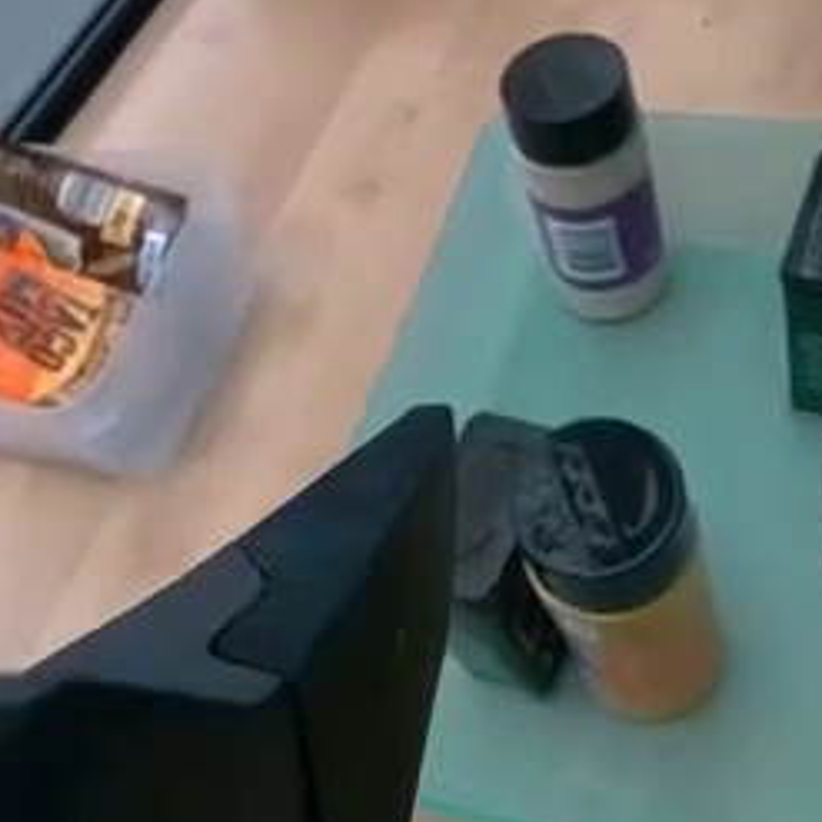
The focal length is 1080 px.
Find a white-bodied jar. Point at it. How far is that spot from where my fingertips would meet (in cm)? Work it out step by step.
Where the fingertips would meet: at (635, 468), depth ~ 11.0 cm
White-bodied jar: at (567, 91), depth ~ 35.6 cm
Forward = object depth - fingertip depth = 35.6 - 11.0 = 24.6 cm
Right of the fingertips ~ 0.1 cm
Down from the fingertips ~ -8.1 cm
Total distance = sqrt(forward**2 + right**2 + down**2) = sqrt(24.6**2 + 0.1**2 + (-8.1)**2) = 25.9 cm
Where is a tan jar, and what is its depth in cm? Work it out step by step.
Pixel: (604, 514)
Opposite edges: (541, 598), (695, 546)
Size in the image = sqrt((695 - 541)**2 + (598 - 546)**2) = 163 px
Actual size ~ 4.2 cm
Distance = focal length * actual size / size in the image = 1080 * 4.2 / 163 = 27.8 cm
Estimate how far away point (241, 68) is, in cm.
59.2
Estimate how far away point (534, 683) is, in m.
0.334
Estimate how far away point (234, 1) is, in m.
0.633
